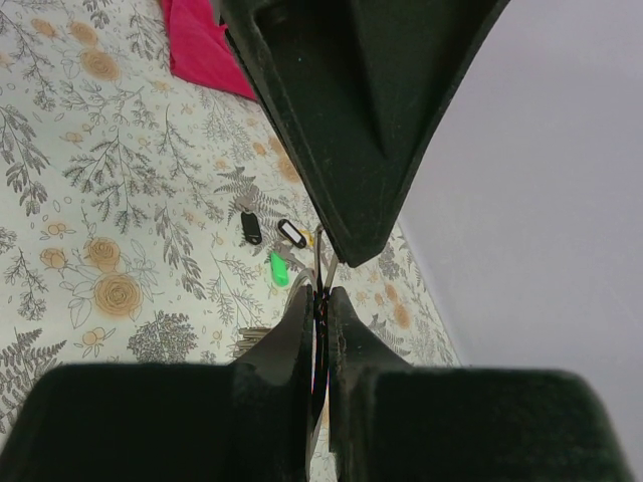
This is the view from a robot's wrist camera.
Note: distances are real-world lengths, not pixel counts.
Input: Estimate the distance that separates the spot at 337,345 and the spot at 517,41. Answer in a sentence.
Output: In the real scene, the spot at 337,345 and the spot at 517,41 are separated by 68.5cm, point to point.
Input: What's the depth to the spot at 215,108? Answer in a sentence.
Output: The distance from the camera to the spot at 215,108 is 52.2cm.
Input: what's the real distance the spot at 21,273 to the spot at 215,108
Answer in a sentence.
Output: The Euclidean distance from the spot at 21,273 to the spot at 215,108 measures 31.4cm.
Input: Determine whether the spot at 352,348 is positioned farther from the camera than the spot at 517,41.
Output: no
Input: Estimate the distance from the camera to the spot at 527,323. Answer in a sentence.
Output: The estimated depth of the spot at 527,323 from the camera is 65.2cm.
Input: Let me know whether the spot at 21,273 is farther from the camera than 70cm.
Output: no
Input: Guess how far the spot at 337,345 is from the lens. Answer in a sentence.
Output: Judging by eye, the spot at 337,345 is 9.0cm from the camera.
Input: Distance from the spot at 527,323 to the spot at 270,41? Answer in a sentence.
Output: The distance of the spot at 270,41 from the spot at 527,323 is about 69.0cm.
